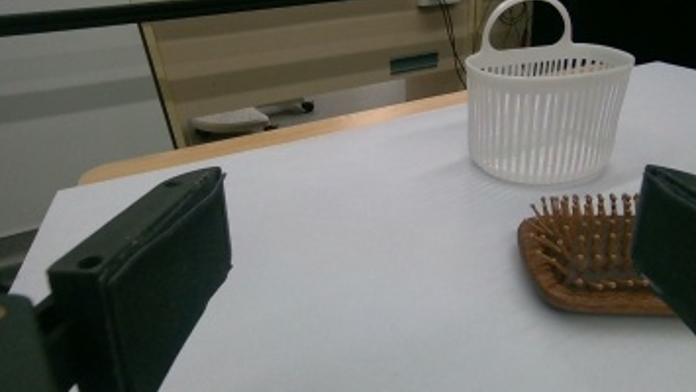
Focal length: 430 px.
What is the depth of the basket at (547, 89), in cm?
33.5
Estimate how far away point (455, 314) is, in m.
0.23
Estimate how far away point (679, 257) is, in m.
0.07
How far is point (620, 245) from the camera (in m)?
0.25
